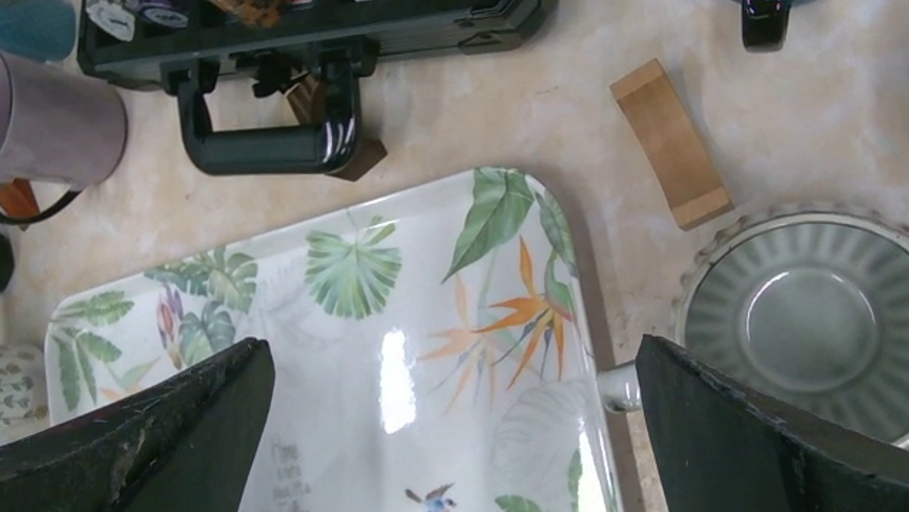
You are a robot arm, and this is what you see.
Tip to tip, the wooden block located at [644, 93] measures about 7.7 centimeters.
Given the wooden block located at [644, 93] and the tray, the farther one from the lens is the tray.
